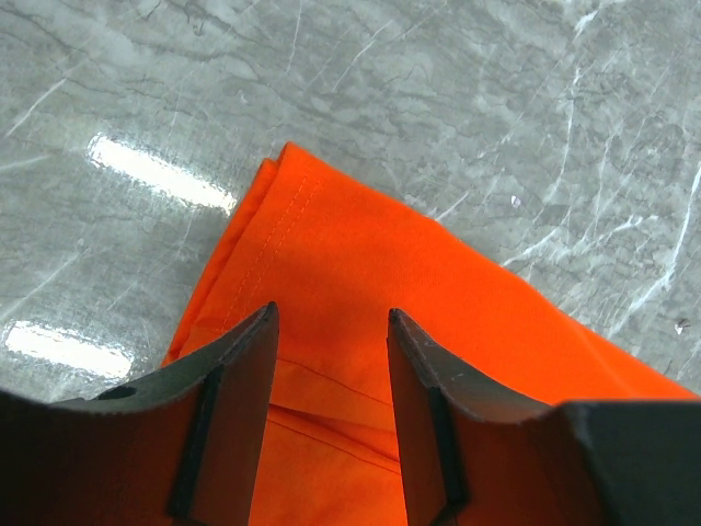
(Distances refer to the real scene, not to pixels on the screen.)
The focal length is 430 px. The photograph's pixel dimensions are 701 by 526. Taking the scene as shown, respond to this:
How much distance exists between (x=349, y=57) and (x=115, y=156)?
11.7cm

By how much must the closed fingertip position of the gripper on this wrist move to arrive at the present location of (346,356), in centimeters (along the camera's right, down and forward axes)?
(0.5, 2.8, 6.5)

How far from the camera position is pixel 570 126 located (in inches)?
10.21

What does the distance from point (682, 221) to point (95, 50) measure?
369mm

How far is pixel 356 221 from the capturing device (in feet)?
0.678

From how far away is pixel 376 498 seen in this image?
223 millimetres

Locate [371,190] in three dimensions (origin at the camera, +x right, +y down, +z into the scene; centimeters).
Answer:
(1.1, -3.7, 20.9)

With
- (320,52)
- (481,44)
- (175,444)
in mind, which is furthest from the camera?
(481,44)

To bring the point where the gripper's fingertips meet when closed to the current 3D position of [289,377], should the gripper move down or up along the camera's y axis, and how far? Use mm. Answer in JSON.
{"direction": "down", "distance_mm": 35}

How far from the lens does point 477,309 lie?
0.236 metres

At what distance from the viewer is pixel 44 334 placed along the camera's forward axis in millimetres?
173

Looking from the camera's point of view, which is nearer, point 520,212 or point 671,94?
point 520,212

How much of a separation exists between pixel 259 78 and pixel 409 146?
0.081 m

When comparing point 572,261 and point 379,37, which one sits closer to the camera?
point 379,37

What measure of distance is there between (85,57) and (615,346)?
0.335m

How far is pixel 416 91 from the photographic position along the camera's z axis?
0.222 m

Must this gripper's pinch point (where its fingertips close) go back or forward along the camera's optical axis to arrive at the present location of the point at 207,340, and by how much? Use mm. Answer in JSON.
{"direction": "forward", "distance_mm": 41}

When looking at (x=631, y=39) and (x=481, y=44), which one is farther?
(x=631, y=39)

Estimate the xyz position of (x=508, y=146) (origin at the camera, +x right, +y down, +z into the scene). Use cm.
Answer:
(9.2, -6.9, 24.5)

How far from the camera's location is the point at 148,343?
0.187 m

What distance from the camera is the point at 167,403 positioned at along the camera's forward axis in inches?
2.56

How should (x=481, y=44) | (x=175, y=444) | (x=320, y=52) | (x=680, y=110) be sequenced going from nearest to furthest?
(x=175, y=444), (x=320, y=52), (x=481, y=44), (x=680, y=110)

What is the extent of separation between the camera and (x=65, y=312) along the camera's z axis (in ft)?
0.576

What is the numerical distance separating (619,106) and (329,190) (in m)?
0.207

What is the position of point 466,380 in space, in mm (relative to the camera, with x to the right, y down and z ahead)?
(23, 23, 85)

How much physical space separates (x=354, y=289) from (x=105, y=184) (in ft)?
0.388

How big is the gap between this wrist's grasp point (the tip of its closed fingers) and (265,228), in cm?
6.5
